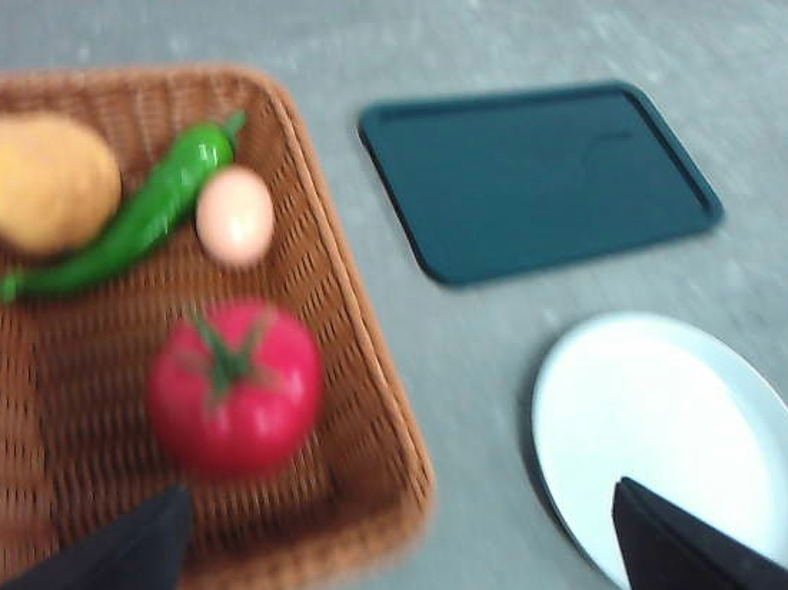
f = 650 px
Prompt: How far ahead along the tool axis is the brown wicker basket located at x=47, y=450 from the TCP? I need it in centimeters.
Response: 17.2 cm.

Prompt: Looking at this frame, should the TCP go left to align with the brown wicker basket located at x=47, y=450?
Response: Yes.

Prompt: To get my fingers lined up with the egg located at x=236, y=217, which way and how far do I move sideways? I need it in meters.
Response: 0.094 m left.

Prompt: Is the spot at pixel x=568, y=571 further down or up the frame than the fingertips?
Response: Down.

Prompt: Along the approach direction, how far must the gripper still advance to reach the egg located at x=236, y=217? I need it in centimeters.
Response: 25.6 cm.

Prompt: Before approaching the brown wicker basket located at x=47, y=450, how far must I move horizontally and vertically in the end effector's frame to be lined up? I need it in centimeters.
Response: 17.3 cm left and 8.8 cm down.

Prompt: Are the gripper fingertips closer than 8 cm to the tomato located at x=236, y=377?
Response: No.

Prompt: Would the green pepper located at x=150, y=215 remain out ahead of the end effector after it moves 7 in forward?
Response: Yes.

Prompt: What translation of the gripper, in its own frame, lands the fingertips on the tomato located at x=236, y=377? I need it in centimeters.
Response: 7.3 cm left, 4.1 cm down and 15.3 cm forward.

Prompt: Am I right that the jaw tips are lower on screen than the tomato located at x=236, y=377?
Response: Yes.

